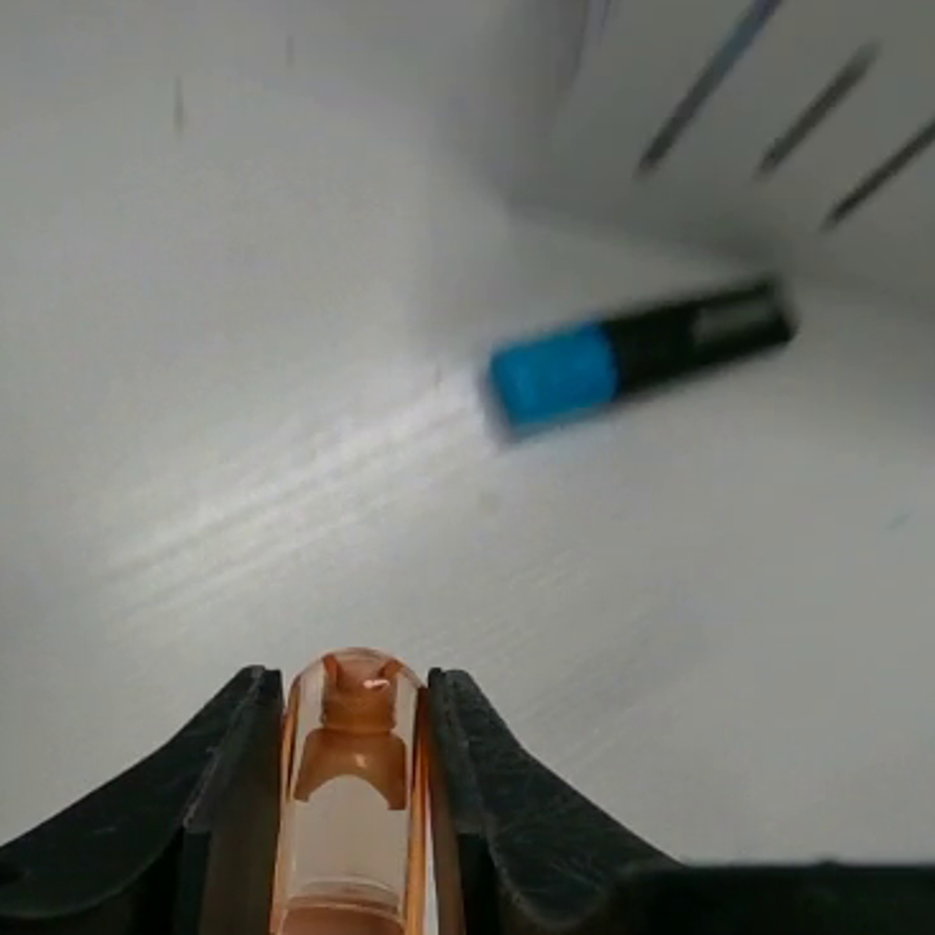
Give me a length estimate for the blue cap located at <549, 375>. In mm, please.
36 millimetres

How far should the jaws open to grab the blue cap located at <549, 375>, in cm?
2.4 centimetres

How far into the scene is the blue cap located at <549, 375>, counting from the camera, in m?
0.297 metres

